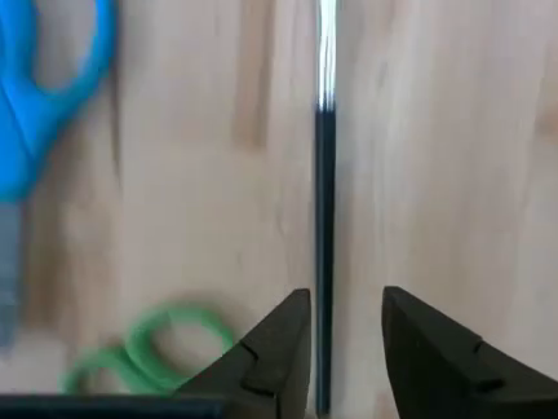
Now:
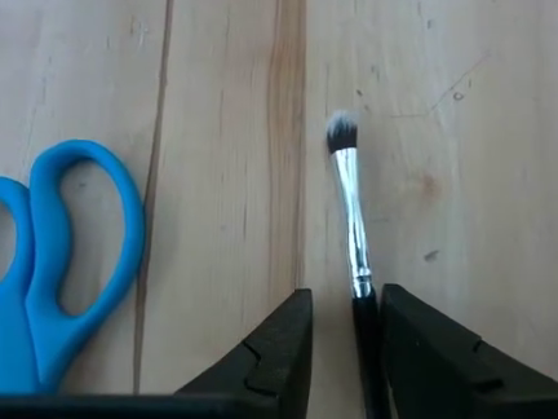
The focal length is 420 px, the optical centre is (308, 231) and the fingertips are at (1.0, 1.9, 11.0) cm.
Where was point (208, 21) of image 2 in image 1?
out of view
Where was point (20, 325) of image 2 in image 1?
out of view
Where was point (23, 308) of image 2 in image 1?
out of view
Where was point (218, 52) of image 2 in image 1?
out of view
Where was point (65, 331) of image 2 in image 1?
[45, 109]
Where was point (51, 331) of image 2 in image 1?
[31, 107]
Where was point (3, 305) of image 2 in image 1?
out of view
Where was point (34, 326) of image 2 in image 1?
[13, 100]
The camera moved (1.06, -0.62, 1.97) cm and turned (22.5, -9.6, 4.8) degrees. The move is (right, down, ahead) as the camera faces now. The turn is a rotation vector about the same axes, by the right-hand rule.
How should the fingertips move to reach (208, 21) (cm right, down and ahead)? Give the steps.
In image 1: out of view, so can't triangulate
Depth ≈ 13.0 cm
Right of the camera = (x - centre x) * depth / focal length = (208 - 308) * 13.0 / 420 = -3.1 cm
Down from the camera = (y - centre y) * depth / focal length = (21 - 231) * 13.0 / 420 = -6.5 cm
From the fingertips = (right, down, depth) - fingertips = (-3.1, -6.5, 13.0) - (1.0, 1.9, 11.0) = (-4.1, -8.4, 2.0) cm
Would closing now pinch that exact spot? no
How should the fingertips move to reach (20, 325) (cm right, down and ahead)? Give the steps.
In image 1: out of view, so can't triangulate
Depth ≈ 10.5 cm
Right of the camera = (x - centre x) * depth / focal length = (20 - 308) * 10.5 / 420 = -7.2 cm
Down from the camera = (y - centre y) * depth / focal length = (325 - 231) * 10.5 / 420 = 2.4 cm
From the fingertips = (right, down, depth) - fingertips = (-7.2, 2.4, 10.5) - (1.0, 1.9, 11.0) = (-8.2, 0.5, -0.5) cm
Would closing now pinch that exact spot? no
